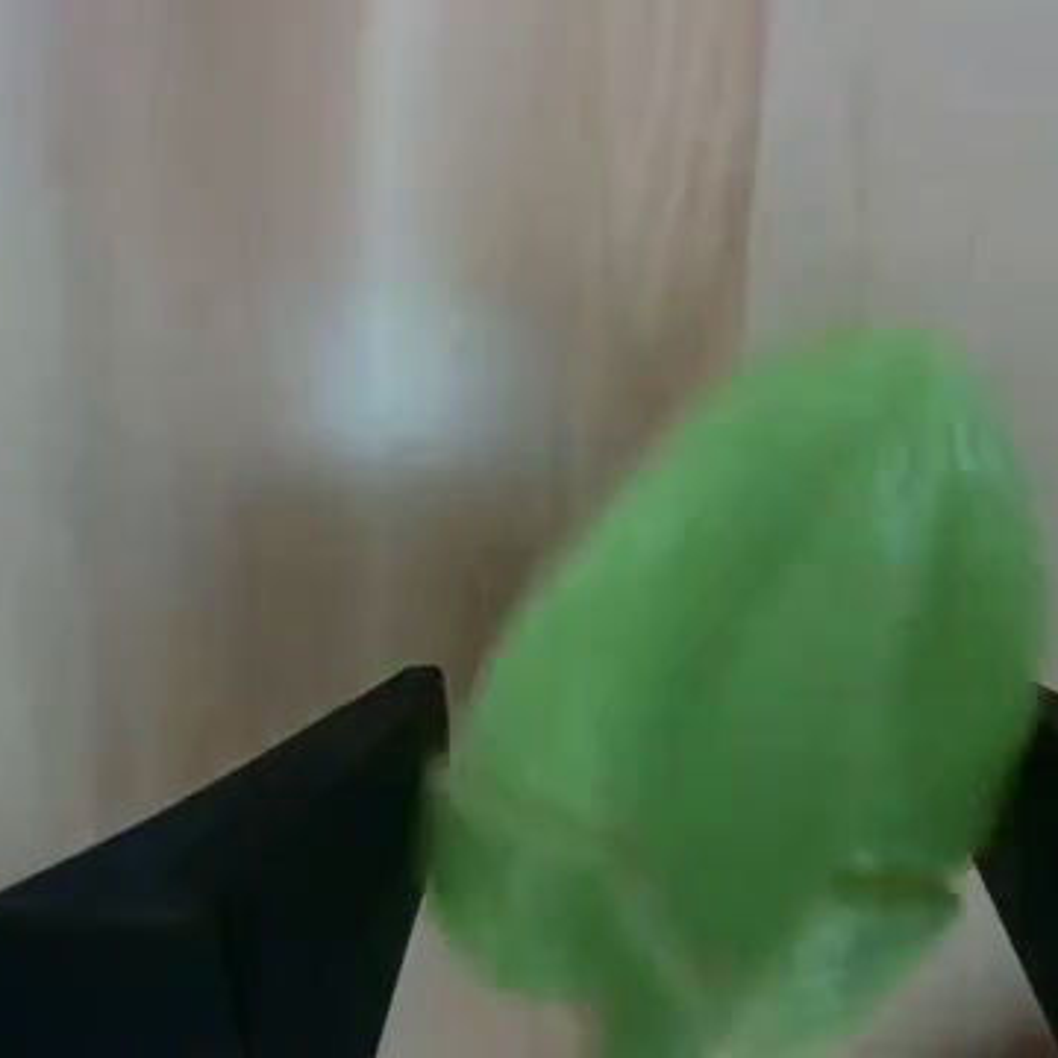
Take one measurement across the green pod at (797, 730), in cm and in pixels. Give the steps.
True size ≈ 5.0 cm
Endpoints: (580, 543), (960, 871)
Apparent size = √((960 - 580)² + (871 - 543)²) = 502 px
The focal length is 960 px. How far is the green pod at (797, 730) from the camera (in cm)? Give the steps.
Depth = focal length × true size / apparent size = 960 × 5.0 / 502 = 9.6 cm
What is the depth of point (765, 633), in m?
0.088
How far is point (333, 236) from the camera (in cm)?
11.4
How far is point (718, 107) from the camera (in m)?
0.109
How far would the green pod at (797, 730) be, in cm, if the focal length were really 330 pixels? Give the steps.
Depth = focal length × true size / apparent size = 330 × 5.0 / 502 = 3.3 cm
